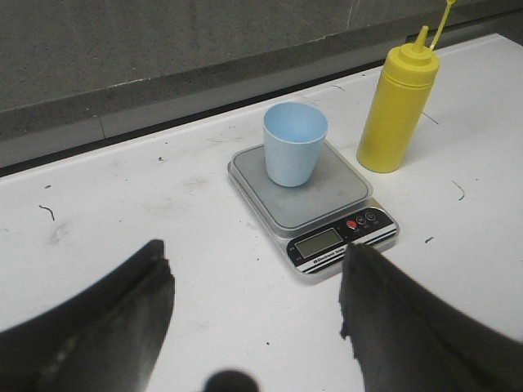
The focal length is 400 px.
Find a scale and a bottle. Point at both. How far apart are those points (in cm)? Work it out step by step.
Scale: at (313, 218), depth: about 46.4 cm
Bottle: at (411, 65), depth: about 44.9 cm
Offset across the image: about 20.3 cm
Depth offset = 46.4 - 44.9 = 1.5 cm
Straight-line distance = sqrt(offset across the image^2 + depth offset^2) = sqrt(20.3^2 + 1.5^2) = 20.4 cm
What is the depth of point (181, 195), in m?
0.528
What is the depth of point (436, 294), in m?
0.442
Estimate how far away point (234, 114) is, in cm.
65.8
